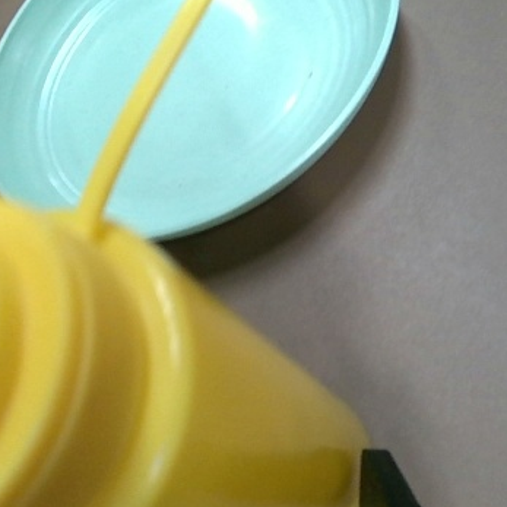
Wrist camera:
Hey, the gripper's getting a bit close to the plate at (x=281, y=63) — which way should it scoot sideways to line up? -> right
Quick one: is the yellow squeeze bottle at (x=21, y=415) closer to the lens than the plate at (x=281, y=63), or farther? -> closer
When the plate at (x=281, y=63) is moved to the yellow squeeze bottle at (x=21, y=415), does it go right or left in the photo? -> left
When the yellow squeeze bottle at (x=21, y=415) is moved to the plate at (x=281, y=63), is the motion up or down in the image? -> up
